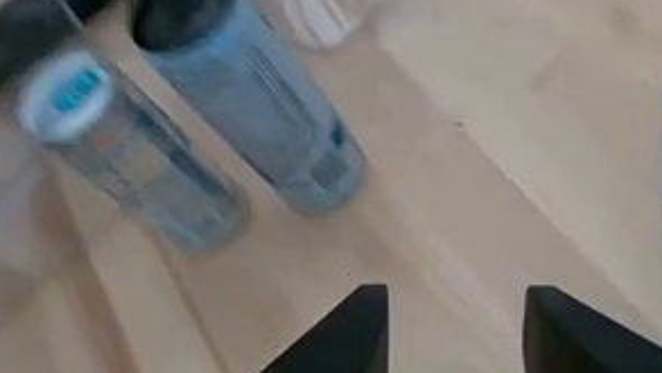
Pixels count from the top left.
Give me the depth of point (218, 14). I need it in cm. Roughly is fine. about 32 cm
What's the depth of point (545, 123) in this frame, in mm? about 406 mm
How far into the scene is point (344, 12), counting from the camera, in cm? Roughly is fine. about 51 cm
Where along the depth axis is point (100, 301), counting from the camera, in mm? about 472 mm
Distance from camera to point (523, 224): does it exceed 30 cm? yep
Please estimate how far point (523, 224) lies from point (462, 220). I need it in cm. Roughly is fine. about 3 cm
